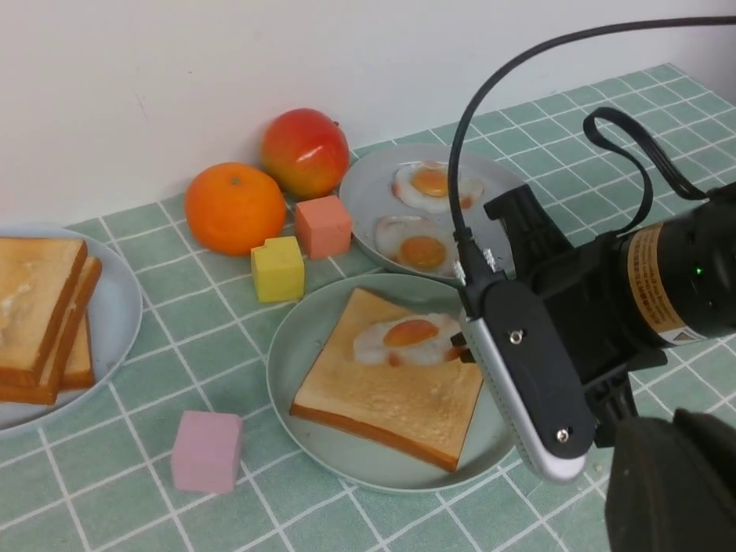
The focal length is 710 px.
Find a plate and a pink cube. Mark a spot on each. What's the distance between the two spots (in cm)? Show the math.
Plate: at (368, 463), depth ≈ 45.6 cm
Pink cube: at (208, 440), depth ≈ 41.7 cm
Difference in the image plane ≈ 9.6 cm
Depth difference = 45.6 - 41.7 = 3.9 cm
Distance = sqrt(difference in the image plane^2 + depth difference^2) = sqrt(9.6^2 + 3.9^2) = 10.4 cm
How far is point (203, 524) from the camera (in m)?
0.419
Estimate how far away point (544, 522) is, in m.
0.453
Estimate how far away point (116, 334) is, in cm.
50.2
